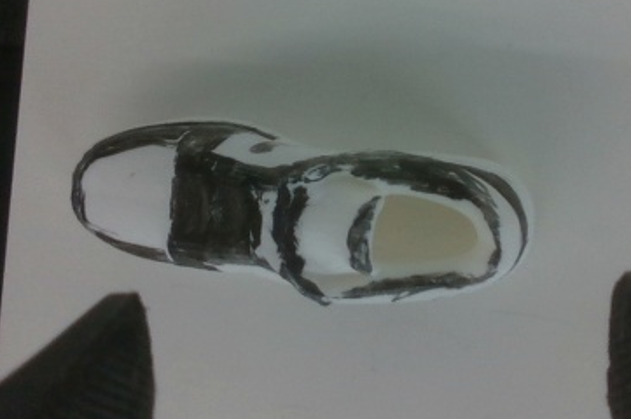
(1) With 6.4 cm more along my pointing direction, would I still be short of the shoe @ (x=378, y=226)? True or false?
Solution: true
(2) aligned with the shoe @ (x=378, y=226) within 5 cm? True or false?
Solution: true
